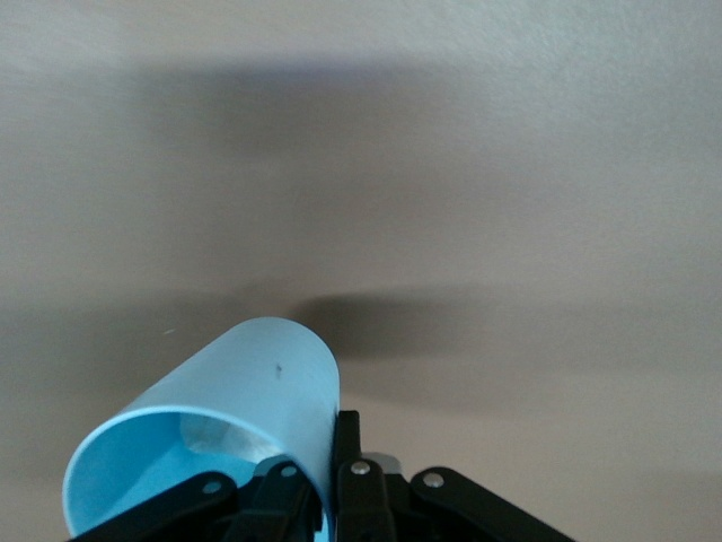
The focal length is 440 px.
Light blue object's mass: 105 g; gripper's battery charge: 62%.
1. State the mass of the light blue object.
The light blue object's mass is 105 g.
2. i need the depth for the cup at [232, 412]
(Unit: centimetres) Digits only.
11.4
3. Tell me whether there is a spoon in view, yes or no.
No, there's no spoon.
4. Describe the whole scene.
A light blue, hollow, cup-like object lies on its side with its open end facing the camera, and the black gripper's jaws are at its rim. Behind it is a plain, pale grey-beige surface with soft, blurry shadows.
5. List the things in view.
Light blue cup-like object, black gripper, plain pale surface
